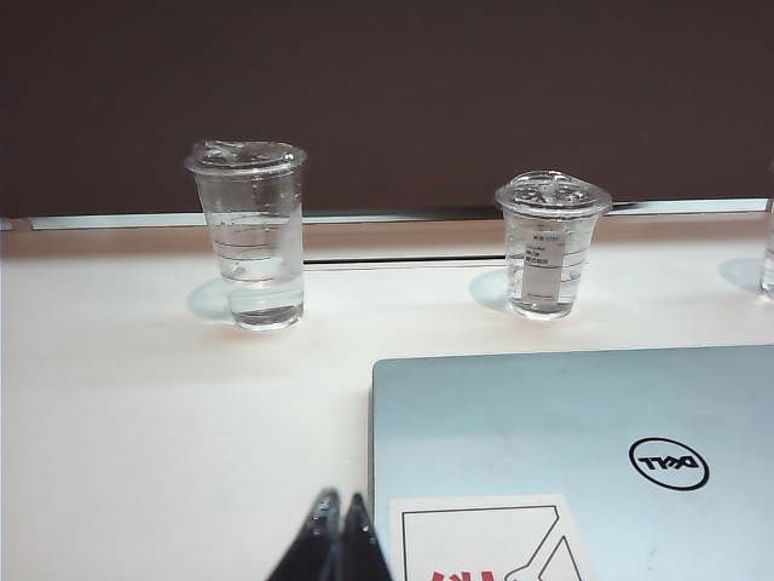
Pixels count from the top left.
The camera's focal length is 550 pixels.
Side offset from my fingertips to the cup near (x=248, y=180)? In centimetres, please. 10.5 left
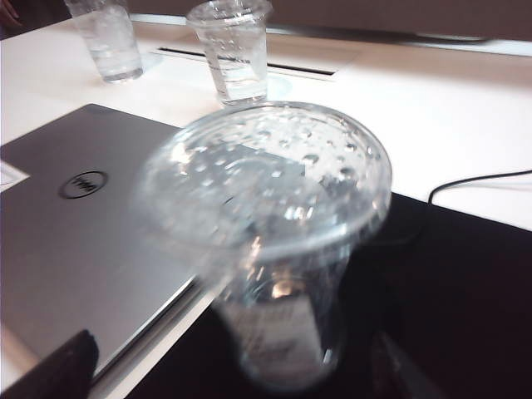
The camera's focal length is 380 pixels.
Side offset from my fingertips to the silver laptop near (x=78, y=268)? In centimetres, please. 12.5 left
